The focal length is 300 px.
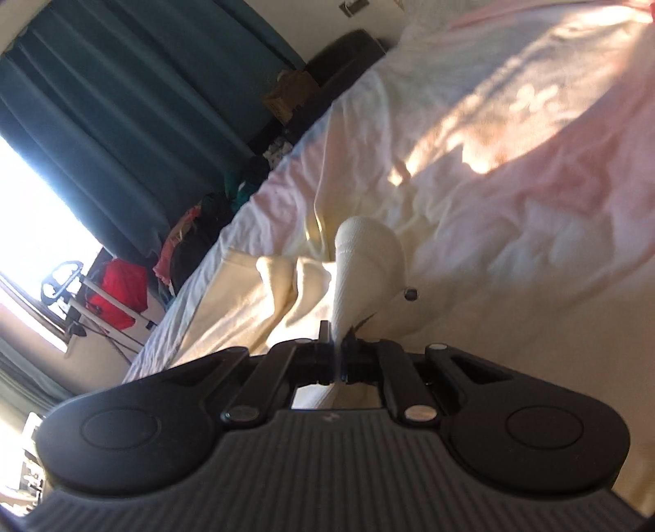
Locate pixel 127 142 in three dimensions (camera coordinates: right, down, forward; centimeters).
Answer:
(-104.2, -59.9, 119.4)

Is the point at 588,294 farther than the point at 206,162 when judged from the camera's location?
No

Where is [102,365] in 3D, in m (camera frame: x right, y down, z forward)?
(-1.412, 0.632, 1.375)

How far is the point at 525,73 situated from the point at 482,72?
0.08 m

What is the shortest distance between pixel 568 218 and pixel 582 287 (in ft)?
0.19

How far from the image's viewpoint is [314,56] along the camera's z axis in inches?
54.34

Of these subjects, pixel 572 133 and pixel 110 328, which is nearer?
pixel 572 133

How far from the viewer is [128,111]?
1151 millimetres

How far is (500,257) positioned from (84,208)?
1717 mm

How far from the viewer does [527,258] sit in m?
0.18

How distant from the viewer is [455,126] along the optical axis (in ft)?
1.08

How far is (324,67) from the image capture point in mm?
1326

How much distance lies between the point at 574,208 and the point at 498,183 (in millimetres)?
79

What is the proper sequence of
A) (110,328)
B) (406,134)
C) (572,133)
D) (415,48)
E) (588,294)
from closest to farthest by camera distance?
(588,294) → (572,133) → (406,134) → (415,48) → (110,328)

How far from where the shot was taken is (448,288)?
216 millimetres

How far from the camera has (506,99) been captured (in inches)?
11.16

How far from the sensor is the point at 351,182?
0.42m

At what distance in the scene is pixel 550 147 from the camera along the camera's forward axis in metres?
0.21

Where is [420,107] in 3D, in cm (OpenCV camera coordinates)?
(13.1, -23.5, 41.0)

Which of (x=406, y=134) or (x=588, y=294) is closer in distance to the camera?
(x=588, y=294)

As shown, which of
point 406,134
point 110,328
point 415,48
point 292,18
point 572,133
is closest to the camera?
point 572,133

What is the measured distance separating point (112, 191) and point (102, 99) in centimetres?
51.5

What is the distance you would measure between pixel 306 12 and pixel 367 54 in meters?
0.43
